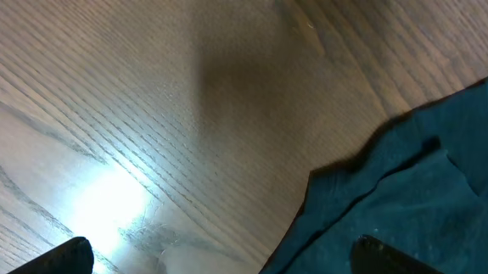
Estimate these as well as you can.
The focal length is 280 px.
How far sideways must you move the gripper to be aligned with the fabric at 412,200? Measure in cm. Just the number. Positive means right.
17.8
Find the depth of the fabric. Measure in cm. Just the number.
25.6
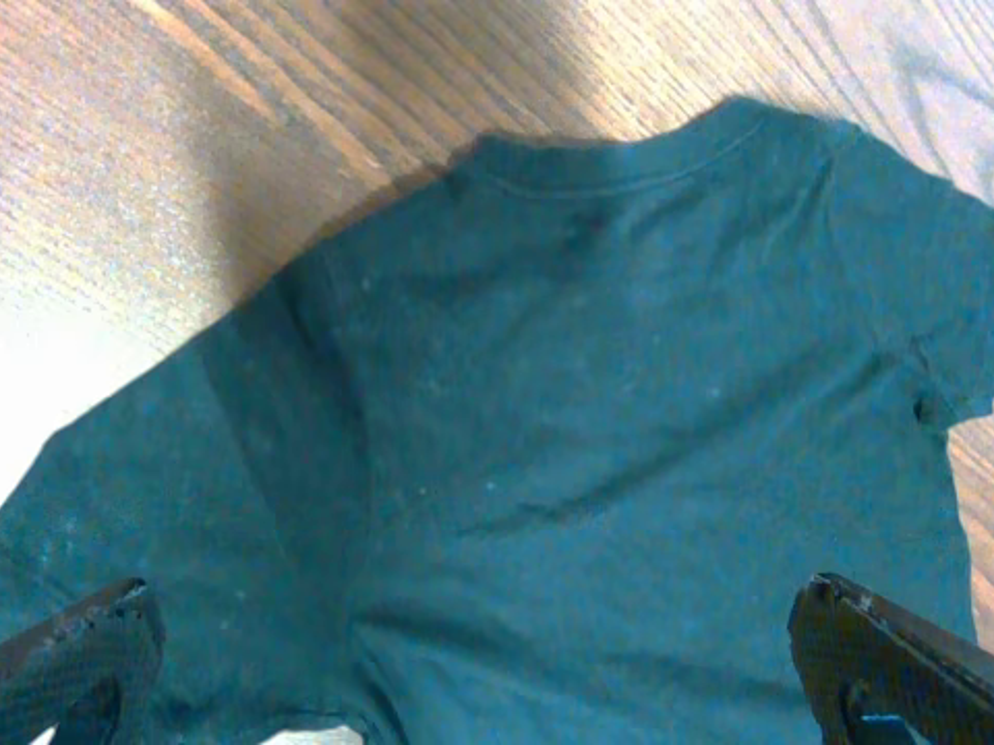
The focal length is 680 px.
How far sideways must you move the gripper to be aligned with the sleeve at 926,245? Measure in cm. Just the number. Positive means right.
27.3
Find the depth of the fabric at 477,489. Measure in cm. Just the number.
29.3
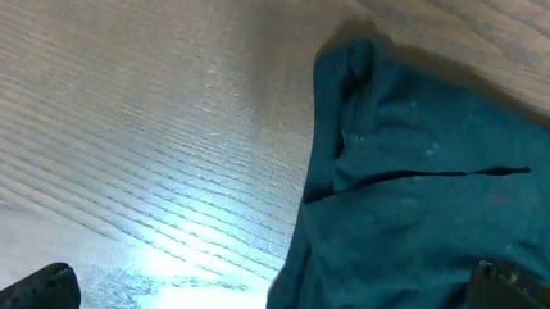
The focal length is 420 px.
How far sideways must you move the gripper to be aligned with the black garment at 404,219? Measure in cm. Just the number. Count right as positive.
7.6
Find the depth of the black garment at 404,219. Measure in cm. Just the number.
24.6
